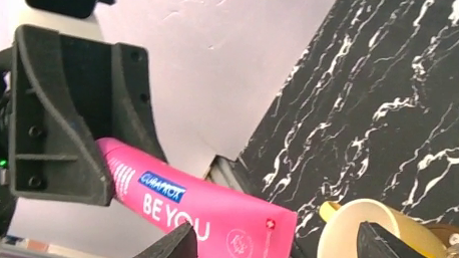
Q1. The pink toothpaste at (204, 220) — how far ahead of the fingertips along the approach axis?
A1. ~0.8 in

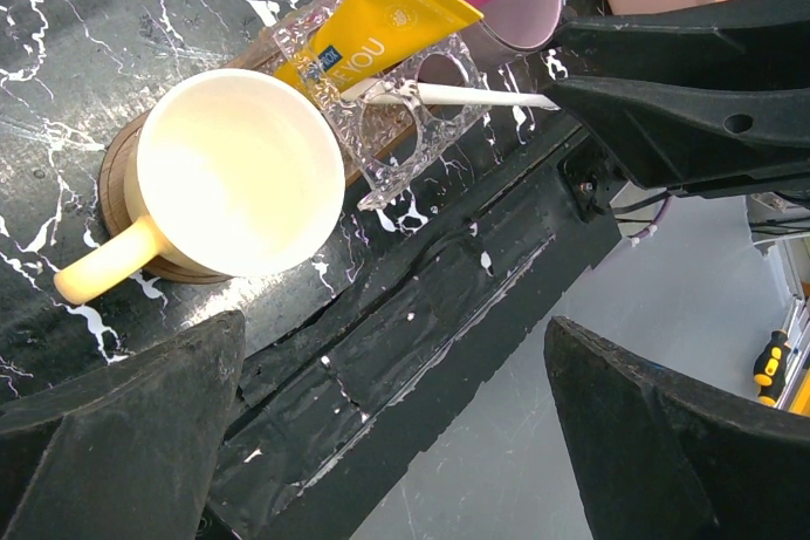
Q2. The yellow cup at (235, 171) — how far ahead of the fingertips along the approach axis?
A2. ~3.0 in

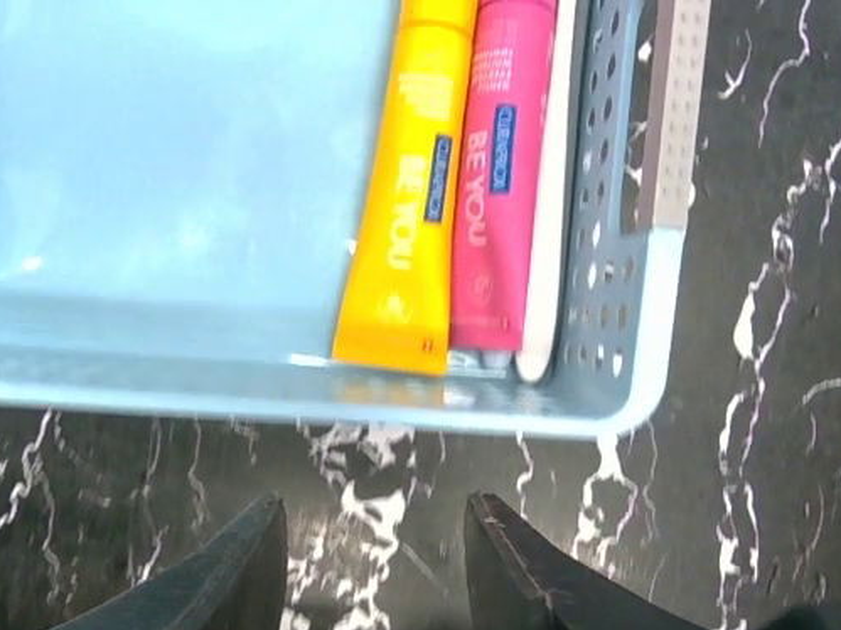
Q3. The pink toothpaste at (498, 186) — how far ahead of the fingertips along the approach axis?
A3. ~6.0 in

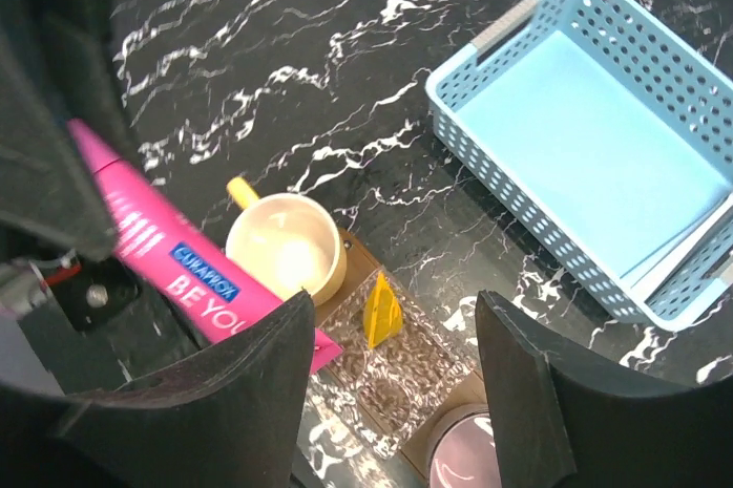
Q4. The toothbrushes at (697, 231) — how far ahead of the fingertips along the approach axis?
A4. ~7.8 in

